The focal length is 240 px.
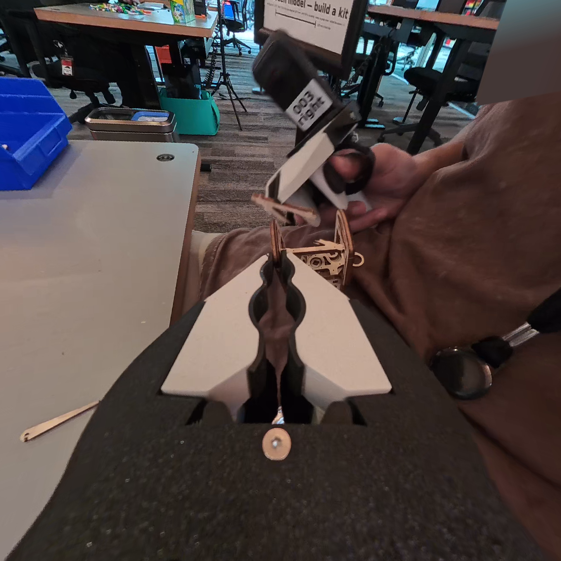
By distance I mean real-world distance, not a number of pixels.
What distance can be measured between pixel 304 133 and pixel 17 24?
2.42 m

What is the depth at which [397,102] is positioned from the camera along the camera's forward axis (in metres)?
3.28

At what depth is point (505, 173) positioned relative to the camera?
19.7 centimetres

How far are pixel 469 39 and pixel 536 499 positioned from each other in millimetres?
2085

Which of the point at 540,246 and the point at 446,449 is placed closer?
the point at 446,449

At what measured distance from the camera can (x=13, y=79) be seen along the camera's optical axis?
0.42 meters

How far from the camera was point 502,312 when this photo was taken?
19.1 cm

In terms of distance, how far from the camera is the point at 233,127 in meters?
2.31

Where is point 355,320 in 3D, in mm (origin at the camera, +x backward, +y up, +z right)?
(-87, -15, 28)

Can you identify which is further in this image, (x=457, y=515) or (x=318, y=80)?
(x=318, y=80)

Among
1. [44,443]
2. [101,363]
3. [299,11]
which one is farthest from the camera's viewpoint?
[299,11]

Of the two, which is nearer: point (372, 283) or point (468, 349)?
point (468, 349)

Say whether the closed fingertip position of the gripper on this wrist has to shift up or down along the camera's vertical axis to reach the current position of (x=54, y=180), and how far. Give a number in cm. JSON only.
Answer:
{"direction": "up", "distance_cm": 15.8}

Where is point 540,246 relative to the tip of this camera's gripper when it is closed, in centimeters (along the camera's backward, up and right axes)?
(-3.1, 1.2, 20.3)

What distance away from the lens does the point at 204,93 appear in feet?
6.81

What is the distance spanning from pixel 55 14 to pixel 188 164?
4.453 feet

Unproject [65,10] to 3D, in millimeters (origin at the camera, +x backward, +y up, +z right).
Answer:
(-1079, 1239, -988)

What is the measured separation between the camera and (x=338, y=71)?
359 millimetres

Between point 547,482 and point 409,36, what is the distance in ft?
7.22

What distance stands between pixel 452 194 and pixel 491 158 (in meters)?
0.04

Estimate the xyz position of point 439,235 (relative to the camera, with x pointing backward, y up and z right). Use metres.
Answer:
(-0.244, 0.047, 0.165)

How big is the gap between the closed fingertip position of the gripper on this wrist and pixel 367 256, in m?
0.17

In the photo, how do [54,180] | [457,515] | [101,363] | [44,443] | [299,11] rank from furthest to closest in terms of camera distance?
[54,180], [299,11], [101,363], [44,443], [457,515]

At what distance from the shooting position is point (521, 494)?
16.8 cm

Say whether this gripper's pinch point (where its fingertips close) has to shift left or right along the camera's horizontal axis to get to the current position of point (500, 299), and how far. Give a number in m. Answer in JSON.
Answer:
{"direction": "right", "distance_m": 0.182}

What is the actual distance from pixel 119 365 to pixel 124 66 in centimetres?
206.3

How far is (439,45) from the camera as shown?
2191 millimetres
